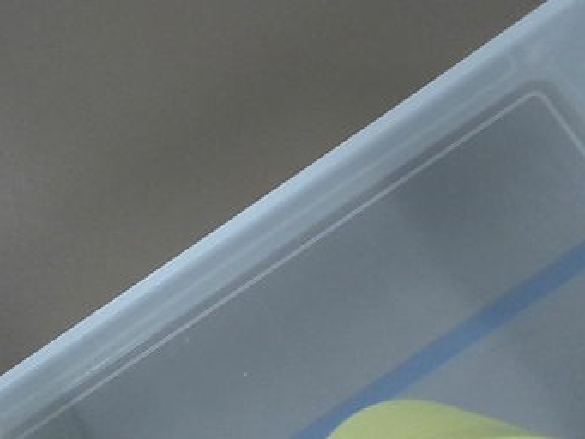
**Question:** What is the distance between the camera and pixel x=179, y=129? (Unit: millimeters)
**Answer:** 369 millimeters.

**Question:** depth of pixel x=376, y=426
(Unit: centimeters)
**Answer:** 23.0 centimeters.

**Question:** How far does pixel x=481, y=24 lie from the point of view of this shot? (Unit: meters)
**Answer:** 0.352 meters.

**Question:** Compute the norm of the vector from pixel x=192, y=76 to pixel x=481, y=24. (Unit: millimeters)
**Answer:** 131 millimeters.

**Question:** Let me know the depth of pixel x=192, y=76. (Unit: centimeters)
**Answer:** 36.8 centimeters.

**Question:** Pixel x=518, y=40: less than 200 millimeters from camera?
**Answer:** Nope.

